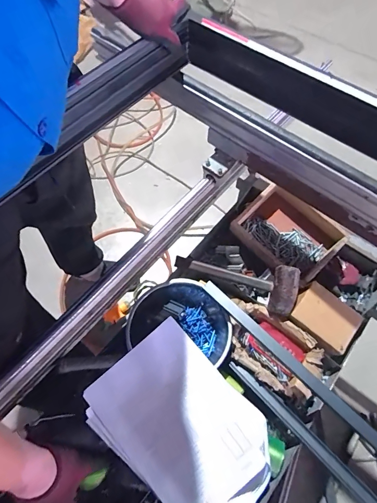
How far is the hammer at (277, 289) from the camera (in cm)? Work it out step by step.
Opposite edges: (177, 256), (292, 311)
Real size across the view ≈ 28.3 cm
Apparent size = √((292 − 177)² + (311 − 256)²) = 127 px
Focal length ≈ 330 px
Distance from the camera = focal length × real size ÷ apparent size = 330 × 28.3 ÷ 127 = 73.5 cm
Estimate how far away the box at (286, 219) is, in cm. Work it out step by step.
Opposite edges: (252, 201), (324, 266)
Real size across the view ≈ 22.9 cm
Apparent size = √((324 − 252)² + (266 − 201)²) = 97 px
Distance from the camera = focal length × real size ÷ apparent size = 330 × 22.9 ÷ 97 = 77.9 cm
